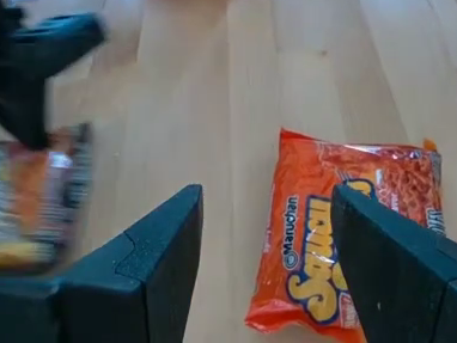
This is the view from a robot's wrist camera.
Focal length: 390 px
How far away from the viewer does the orange packet located at [314, 252] sit? Answer in centimeters. Number only.
23.4
Looking at the wrist feed, should the fingers be moved up or down to point at the orange packet located at [314, 252]?
down
To get my fingers lined up with the orange packet located at [314, 252], which way and how far do I move sideways? Answer in centimeters. Number only. Count right as positive.
4.1
